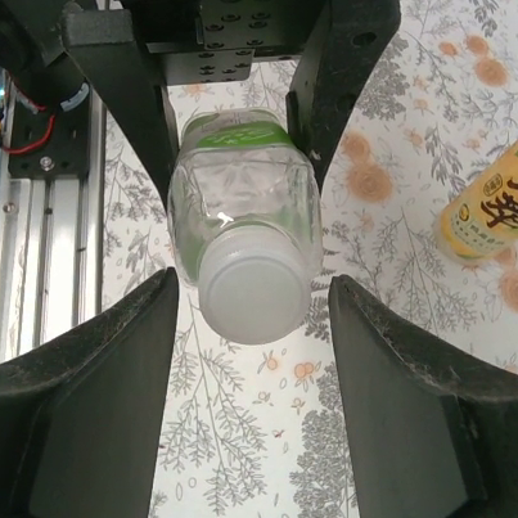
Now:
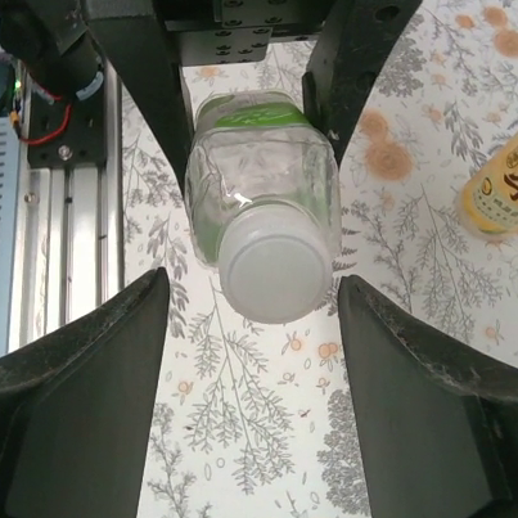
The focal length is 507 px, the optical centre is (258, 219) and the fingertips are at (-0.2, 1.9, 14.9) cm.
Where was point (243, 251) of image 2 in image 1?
[223, 271]
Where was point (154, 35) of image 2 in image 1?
[135, 60]
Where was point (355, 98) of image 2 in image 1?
[335, 119]
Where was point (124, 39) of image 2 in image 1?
[104, 64]
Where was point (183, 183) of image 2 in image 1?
[165, 201]
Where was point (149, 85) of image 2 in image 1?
[131, 108]
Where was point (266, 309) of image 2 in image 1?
[244, 328]
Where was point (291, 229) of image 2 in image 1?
[270, 251]
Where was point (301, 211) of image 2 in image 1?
[282, 232]
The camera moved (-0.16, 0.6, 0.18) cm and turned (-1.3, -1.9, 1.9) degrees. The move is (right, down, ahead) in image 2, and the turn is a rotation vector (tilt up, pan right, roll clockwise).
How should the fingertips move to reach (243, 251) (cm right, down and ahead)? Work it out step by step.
Same point in image 1: (223, 271)
Lens distortion: small
Corrected for the turn = (223, 271) rotated by (1.3, 1.9, -1.9) degrees = (241, 260)
Disparity in y = 260 - 251 = 9 px, too small to triangulate
Estimated depth: about 13.6 cm
Right of the camera = (x - centre x) * depth / focal length = (243 - 258) * 13.6 / 507 = -0.4 cm
Down from the camera = (y - centre y) * depth / focal length = (251 - 219) * 13.6 / 507 = 0.9 cm
From the fingertips = (right, down, depth) - fingertips = (-0.4, 0.9, 13.6) - (-0.2, 1.9, 14.9) = (-0.2, -1.0, -1.3) cm
Is that point where the fingertips would close? maybe
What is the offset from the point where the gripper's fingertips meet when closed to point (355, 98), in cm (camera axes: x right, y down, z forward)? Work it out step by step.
Same point in image 1: (335, 119)
Lens distortion: small
Corrected for the turn = (335, 119) rotated by (1.3, 1.9, -1.9) degrees = (349, 104)
Disparity in x = 349 - 355 = -6 px, too small to triangulate
Estimated depth: about 18.9 cm
Right of the camera = (x - centre x) * depth / focal length = (355 - 258) * 18.9 / 507 = 3.6 cm
Down from the camera = (y - centre y) * depth / focal length = (98 - 219) * 18.9 / 507 = -4.5 cm
From the fingertips = (right, down, depth) - fingertips = (3.6, -4.5, 18.9) - (-0.2, 1.9, 14.9) = (3.8, -6.4, 4.0) cm
Is that point where the fingertips would close? no
